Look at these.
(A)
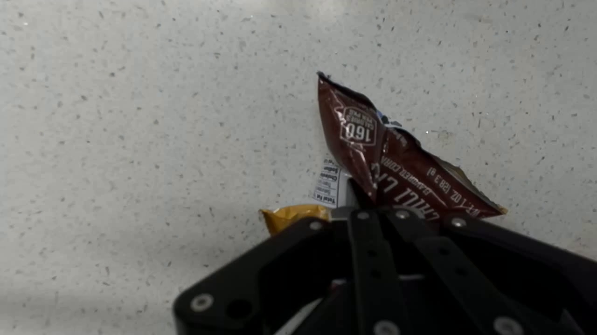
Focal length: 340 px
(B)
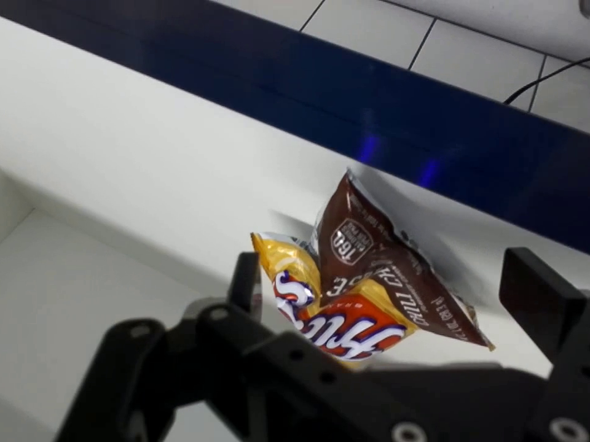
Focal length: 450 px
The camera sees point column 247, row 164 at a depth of twenty-six centimetres.
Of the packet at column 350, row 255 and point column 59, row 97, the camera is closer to the packet at column 350, row 255.
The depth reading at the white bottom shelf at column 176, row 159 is thirty centimetres.
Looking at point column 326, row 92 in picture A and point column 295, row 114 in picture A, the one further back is point column 295, row 114 in picture A.
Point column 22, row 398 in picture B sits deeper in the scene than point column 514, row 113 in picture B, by twenty-two centimetres.
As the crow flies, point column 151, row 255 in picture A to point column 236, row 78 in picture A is twelve centimetres.
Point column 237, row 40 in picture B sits twenty-six centimetres from the camera.
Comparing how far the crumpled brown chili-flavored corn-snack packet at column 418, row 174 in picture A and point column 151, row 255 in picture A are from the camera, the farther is point column 151, row 255 in picture A.
